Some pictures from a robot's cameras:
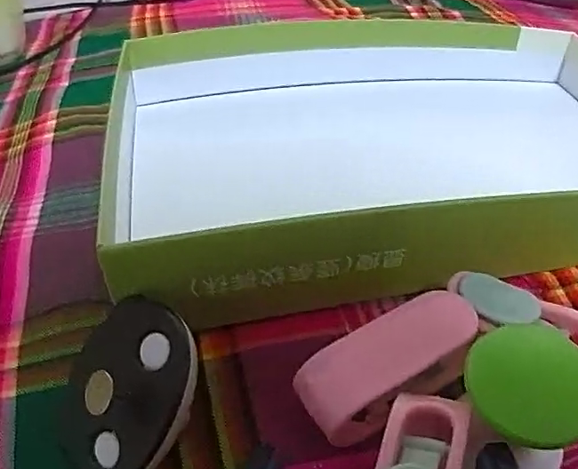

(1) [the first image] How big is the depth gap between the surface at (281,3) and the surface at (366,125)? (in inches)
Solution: ~5.7 inches
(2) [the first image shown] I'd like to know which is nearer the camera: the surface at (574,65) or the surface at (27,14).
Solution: the surface at (574,65)
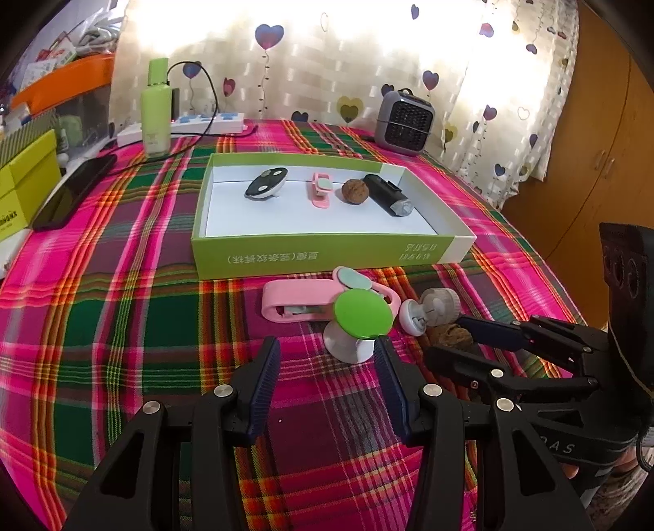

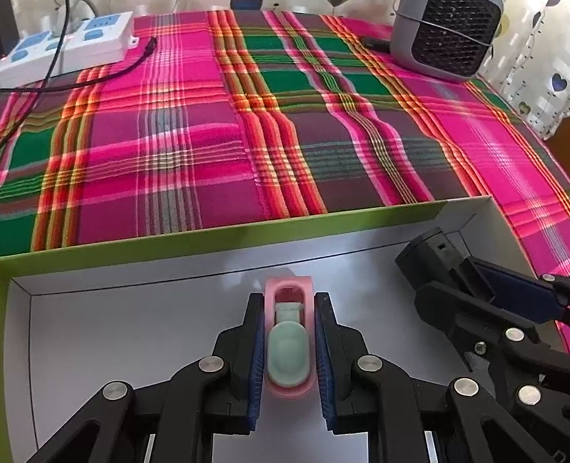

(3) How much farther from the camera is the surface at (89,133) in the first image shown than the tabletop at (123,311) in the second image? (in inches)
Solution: 4.4 inches
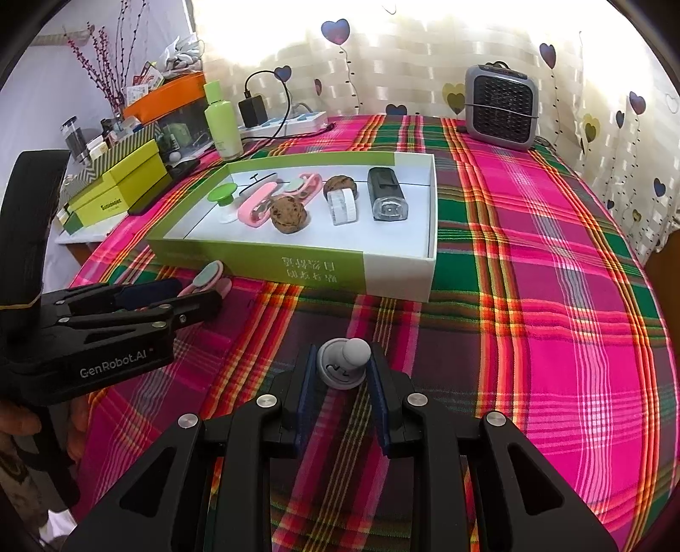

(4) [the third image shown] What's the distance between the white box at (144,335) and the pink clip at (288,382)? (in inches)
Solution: ~2.4 inches
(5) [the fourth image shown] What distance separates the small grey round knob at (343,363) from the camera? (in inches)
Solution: ~4.3 inches
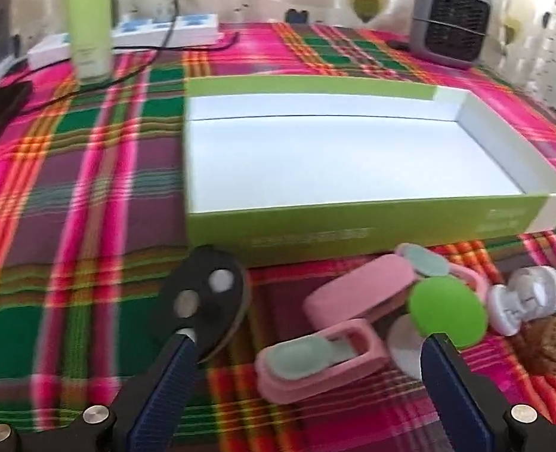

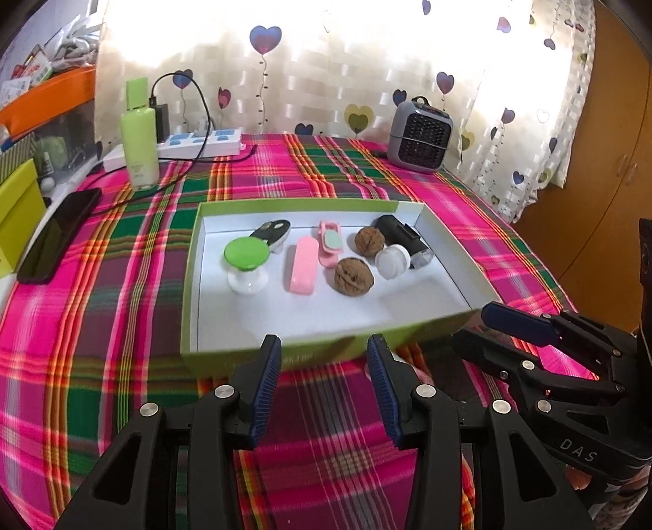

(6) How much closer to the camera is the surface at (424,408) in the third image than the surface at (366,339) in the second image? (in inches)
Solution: 2.3 inches
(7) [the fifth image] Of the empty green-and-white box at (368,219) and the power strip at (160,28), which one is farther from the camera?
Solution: the power strip
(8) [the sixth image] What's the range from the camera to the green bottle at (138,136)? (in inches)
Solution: ~8.8 inches
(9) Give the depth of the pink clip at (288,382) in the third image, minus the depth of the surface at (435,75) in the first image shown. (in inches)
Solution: -7.0 inches
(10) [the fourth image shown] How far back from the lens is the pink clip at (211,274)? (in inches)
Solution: ~6.5 inches
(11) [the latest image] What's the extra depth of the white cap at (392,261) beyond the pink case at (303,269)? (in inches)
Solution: ~1.1 inches
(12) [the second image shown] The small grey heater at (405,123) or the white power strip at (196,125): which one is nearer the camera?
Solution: the white power strip
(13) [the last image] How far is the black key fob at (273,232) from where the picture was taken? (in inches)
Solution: ~8.4 inches
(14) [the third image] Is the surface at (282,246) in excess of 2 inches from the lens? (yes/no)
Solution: yes
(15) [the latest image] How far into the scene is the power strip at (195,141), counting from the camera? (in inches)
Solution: ~13.6 inches
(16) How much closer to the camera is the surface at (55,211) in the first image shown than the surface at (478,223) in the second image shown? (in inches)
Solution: 4.8 inches
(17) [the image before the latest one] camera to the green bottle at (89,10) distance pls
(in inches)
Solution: ~10.5 inches
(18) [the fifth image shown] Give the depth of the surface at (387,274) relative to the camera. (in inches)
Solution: ~5.6 inches
